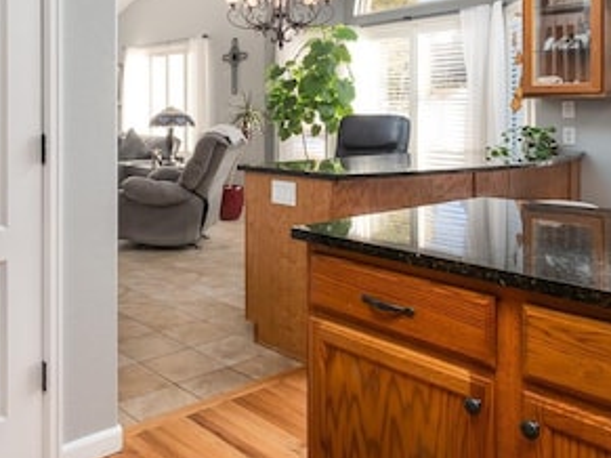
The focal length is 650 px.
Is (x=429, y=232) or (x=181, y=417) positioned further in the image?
(x=181, y=417)

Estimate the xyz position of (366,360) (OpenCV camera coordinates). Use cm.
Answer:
(13, 28, 156)

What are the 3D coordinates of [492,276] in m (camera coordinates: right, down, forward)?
(0.34, 0.08, 1.32)

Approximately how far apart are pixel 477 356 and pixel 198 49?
705 cm

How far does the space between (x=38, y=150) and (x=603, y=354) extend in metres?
1.58

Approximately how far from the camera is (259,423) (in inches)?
104

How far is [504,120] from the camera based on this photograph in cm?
564

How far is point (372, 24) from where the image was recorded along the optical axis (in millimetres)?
6683

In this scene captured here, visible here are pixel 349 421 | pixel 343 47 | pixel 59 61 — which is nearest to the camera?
pixel 349 421

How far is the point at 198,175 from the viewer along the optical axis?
17.3ft

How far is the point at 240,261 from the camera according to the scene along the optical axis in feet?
17.0

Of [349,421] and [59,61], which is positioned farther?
[59,61]

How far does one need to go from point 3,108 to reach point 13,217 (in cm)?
34

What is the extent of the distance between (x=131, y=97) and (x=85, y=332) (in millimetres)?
7525

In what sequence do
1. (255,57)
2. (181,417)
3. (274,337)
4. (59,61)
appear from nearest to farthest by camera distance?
(59,61), (181,417), (274,337), (255,57)

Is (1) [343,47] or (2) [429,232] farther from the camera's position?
(1) [343,47]

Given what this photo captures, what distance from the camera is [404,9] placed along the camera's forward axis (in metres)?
6.43

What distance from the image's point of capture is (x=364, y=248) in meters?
1.53

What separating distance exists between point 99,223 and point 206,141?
10.1ft

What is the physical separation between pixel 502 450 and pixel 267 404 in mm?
1539

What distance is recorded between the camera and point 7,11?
180cm

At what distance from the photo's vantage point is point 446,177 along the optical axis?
11.7 ft

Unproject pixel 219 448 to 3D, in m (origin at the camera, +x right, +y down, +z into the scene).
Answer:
(-0.32, 0.76, 2.43)
